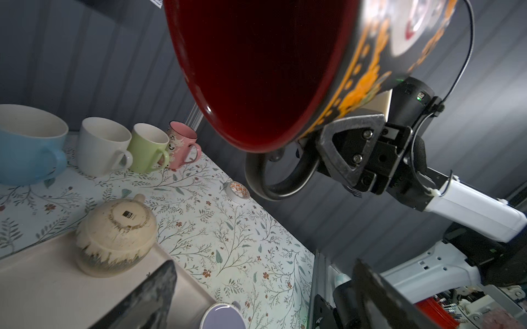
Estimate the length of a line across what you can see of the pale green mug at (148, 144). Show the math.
Real size ≈ 12.0 cm
Edge pixels: (148, 124), (148, 172)
Size in the image = 172 − 124 = 48 px
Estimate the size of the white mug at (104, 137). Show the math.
Real size ≈ 11.8 cm
Edge pixels: (104, 118), (104, 175)
Size in the image = 175 − 118 = 57 px
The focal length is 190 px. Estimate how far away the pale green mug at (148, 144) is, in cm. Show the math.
Depth = focal length × real size / size in the image = 190 × 12.0 / 48 = 47.5 cm
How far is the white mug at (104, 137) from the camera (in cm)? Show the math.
Depth = focal length × real size / size in the image = 190 × 11.8 / 57 = 39.3 cm
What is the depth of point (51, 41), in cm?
35.8
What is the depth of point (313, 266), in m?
0.63
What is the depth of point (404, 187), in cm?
24.1
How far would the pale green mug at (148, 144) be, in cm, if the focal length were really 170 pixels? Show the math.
Depth = focal length × real size / size in the image = 170 × 12.0 / 48 = 42.5 cm
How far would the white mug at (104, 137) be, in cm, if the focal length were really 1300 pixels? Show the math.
Depth = focal length × real size / size in the image = 1300 × 11.8 / 57 = 269.1 cm
